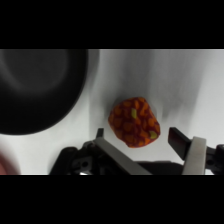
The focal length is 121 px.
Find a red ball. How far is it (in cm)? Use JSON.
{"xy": [134, 121], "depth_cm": 14.2}
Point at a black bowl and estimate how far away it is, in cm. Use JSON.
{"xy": [35, 90], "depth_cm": 17.3}
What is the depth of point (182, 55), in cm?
15.7
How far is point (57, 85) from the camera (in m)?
0.17
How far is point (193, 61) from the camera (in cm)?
15.9
